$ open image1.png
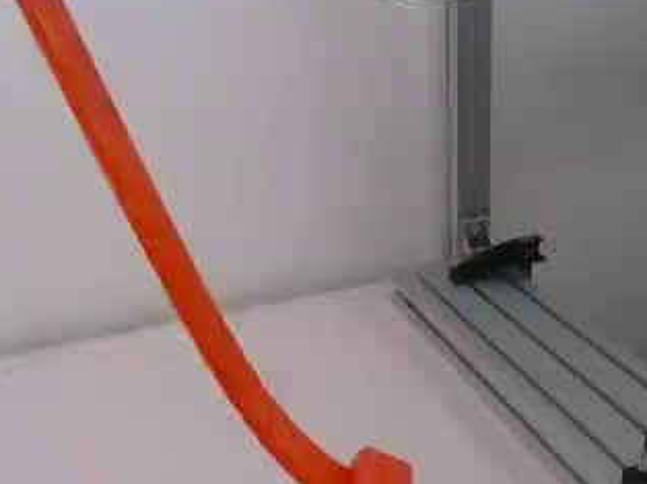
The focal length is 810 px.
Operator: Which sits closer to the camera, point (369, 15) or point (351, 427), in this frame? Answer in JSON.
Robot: {"result": "point (351, 427)"}
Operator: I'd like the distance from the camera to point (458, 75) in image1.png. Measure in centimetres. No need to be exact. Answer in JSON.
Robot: {"result_cm": 88}
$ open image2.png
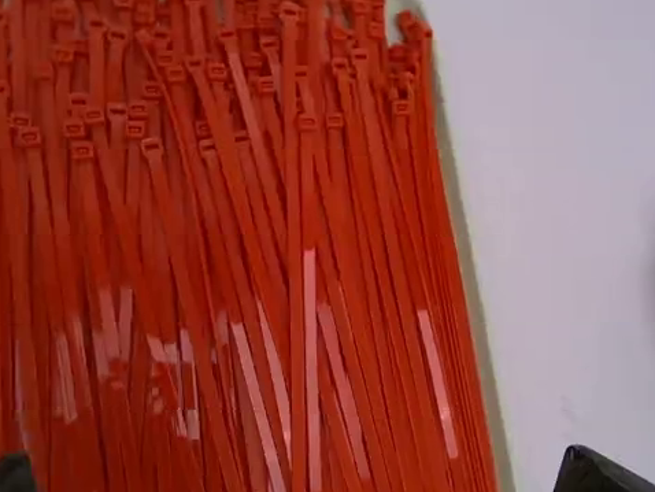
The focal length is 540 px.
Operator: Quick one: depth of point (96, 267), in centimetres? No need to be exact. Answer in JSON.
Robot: {"result_cm": 22}
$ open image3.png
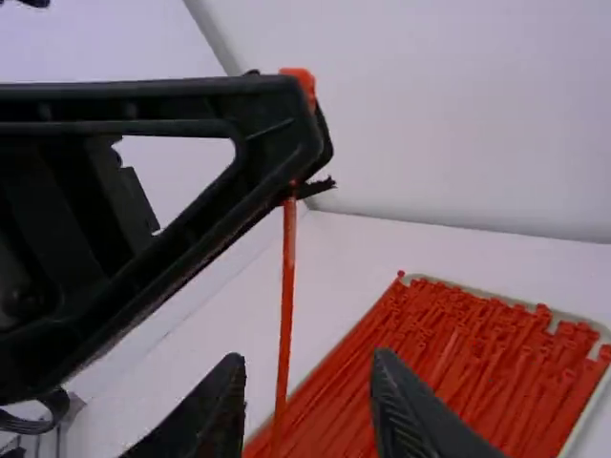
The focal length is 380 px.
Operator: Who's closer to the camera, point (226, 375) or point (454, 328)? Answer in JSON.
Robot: {"result": "point (226, 375)"}
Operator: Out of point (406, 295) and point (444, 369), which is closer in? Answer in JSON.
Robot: {"result": "point (444, 369)"}
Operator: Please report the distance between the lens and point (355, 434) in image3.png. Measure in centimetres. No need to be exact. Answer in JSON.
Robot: {"result_cm": 37}
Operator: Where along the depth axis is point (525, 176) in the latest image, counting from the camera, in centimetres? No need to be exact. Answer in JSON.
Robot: {"result_cm": 47}
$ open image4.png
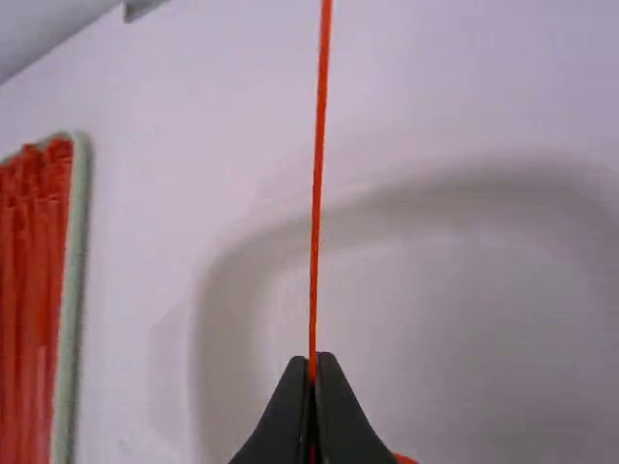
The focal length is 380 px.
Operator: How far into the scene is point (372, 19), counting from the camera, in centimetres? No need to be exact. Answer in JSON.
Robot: {"result_cm": 23}
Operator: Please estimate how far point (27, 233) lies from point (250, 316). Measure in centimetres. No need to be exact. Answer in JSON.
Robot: {"result_cm": 24}
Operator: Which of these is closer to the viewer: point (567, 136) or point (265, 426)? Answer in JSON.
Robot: {"result": "point (265, 426)"}
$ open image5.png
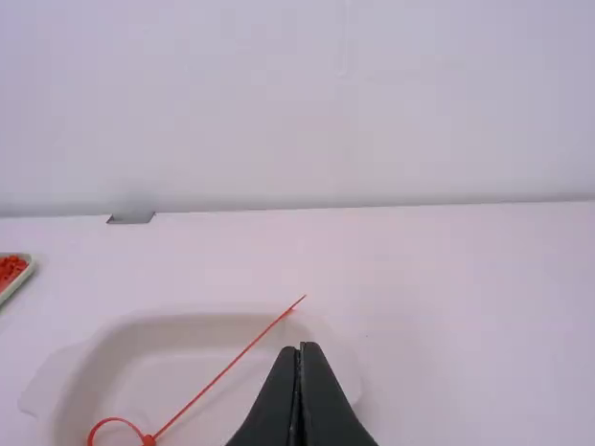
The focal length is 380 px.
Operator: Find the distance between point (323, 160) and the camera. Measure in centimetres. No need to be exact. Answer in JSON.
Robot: {"result_cm": 56}
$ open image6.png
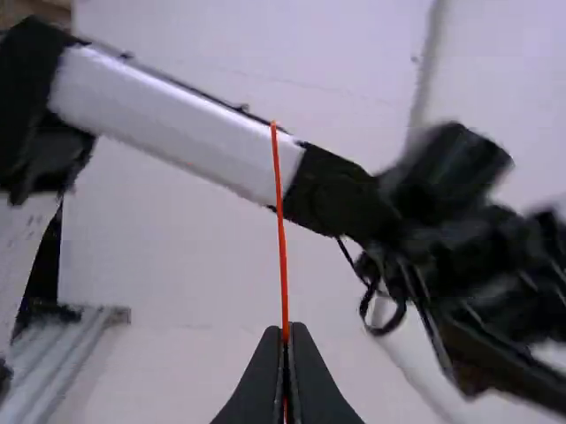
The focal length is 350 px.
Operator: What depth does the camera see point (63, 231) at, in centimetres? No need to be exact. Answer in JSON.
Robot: {"result_cm": 75}
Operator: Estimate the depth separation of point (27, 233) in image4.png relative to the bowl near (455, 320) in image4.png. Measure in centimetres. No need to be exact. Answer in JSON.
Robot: {"result_cm": 16}
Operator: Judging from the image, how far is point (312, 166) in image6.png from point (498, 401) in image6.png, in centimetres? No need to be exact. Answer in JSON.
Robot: {"result_cm": 57}
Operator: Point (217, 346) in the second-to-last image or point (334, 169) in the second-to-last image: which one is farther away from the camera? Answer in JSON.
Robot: {"result": "point (334, 169) in the second-to-last image"}
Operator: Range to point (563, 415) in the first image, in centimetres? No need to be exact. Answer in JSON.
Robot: {"result_cm": 62}
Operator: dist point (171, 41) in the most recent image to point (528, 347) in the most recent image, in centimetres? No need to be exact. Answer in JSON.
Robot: {"result_cm": 80}
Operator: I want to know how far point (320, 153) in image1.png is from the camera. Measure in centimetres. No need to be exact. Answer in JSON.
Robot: {"result_cm": 89}
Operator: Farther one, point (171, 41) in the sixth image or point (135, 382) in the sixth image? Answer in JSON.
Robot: {"result": "point (171, 41) in the sixth image"}
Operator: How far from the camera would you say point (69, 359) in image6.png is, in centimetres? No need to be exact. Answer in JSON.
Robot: {"result_cm": 59}
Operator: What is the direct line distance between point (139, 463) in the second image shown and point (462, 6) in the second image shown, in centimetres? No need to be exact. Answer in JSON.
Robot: {"result_cm": 31}
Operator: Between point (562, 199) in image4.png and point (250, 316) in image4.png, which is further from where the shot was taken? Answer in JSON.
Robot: {"result": "point (250, 316) in image4.png"}
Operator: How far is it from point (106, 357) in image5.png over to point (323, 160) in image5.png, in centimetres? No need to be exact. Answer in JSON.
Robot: {"result_cm": 38}
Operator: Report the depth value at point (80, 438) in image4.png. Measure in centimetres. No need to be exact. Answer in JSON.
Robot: {"result_cm": 27}
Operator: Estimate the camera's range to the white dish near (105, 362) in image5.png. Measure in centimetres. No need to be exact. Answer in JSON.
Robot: {"result_cm": 30}
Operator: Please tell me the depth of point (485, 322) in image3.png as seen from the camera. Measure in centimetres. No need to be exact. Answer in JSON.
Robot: {"result_cm": 40}
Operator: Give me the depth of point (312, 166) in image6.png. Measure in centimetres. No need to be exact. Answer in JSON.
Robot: {"result_cm": 24}
